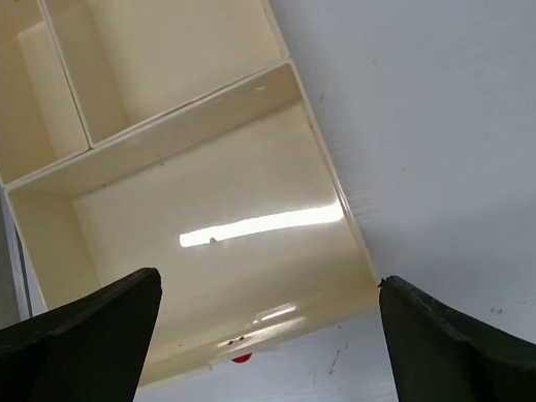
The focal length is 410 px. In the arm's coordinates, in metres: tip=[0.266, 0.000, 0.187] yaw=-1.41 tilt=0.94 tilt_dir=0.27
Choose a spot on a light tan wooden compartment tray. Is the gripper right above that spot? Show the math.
Light tan wooden compartment tray: at (220, 195)
Where the gripper would land: (310, 268)
Gap right in the picture ≈ -0.075 m
Gap up in the picture ≈ 0.058 m
Picture right, in the arm's axes = (cos(yaw), sin(yaw)) = (cos(-1.41), sin(-1.41)) = (0.160, -0.987)
Picture up, in the arm's axes = (-sin(yaw), cos(yaw)) = (0.987, 0.160)
Move = gap right · picture right + gap up · picture up = -0.075 · (0.160, -0.987) + 0.058 · (0.987, 0.160) = (0.045, 0.083) m
Goal = tip + move = (0.266, 0.000) + (0.045, 0.083) = (0.311, 0.083) m
Length of the move = √(0.045² + 0.083²) = 0.094 m
Lined up (within 0.02 m)? 0.094 ≥ 0.02, so no
